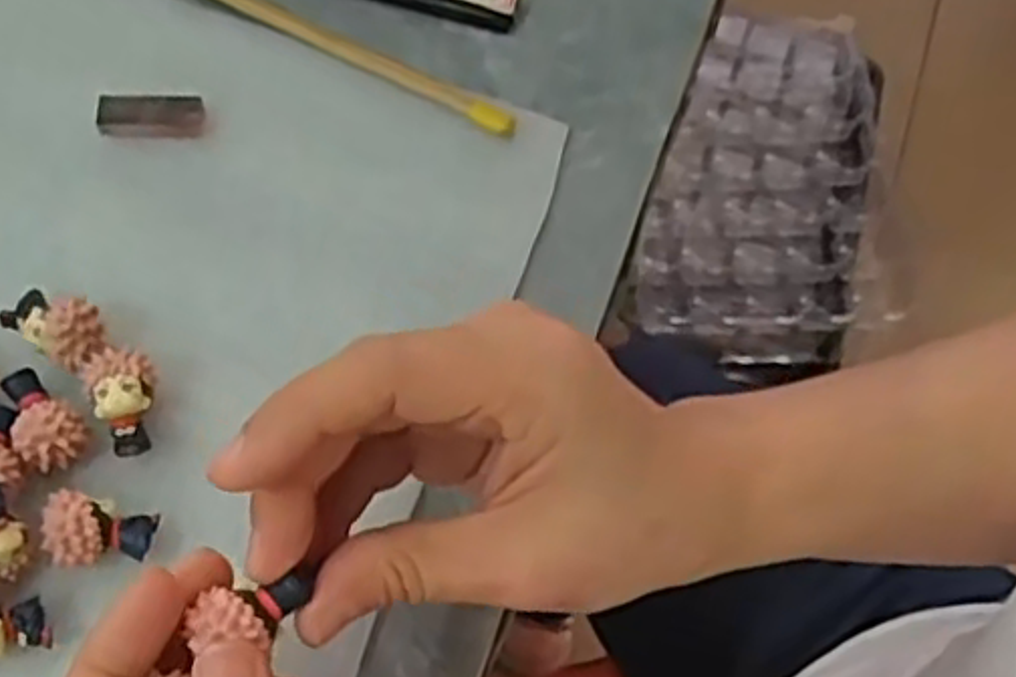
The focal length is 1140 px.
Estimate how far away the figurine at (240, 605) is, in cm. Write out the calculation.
Edge pixels: (181, 630), (310, 599)
Real size ≈ 2.9 cm
Size in pixels = √((310 − 181)² + (630 − 599)²) = 133 px
Depth = focal length × real size / size in pixels = 1140 × 2.9 / 133 = 24.9 cm
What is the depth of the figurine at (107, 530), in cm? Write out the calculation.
Edge pixels: (39, 526), (159, 526)
Real size ≈ 3.2 cm
Size in pixels = 159 − 39 = 120 px
Depth = focal length × real size / size in pixels = 1140 × 3.2 / 120 = 30.4 cm
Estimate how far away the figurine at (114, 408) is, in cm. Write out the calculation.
Edge pixels: (108, 346), (140, 455)
Real size ≈ 3.2 cm
Size in pixels = √((140 − 108)² + (455 − 346)²) = 114 px
Depth = focal length × real size / size in pixels = 1140 × 3.2 / 114 = 32.0 cm
